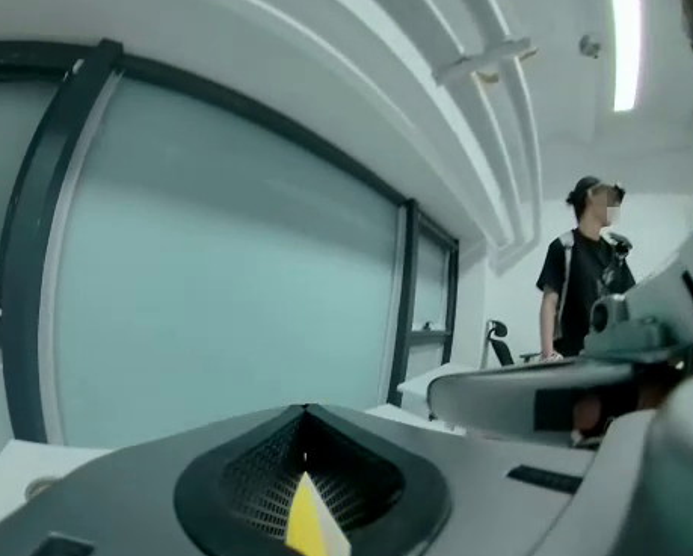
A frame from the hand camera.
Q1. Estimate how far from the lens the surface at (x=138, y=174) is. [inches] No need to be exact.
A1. approx. 18 inches

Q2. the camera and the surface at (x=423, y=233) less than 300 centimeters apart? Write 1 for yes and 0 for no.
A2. 1

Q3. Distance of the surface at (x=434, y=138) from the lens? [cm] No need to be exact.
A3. approx. 106 centimeters

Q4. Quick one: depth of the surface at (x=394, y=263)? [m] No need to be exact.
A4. approx. 1.34 meters

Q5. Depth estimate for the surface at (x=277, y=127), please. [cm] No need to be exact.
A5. approx. 76 centimeters

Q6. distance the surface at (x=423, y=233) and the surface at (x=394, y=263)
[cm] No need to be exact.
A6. approx. 44 centimeters

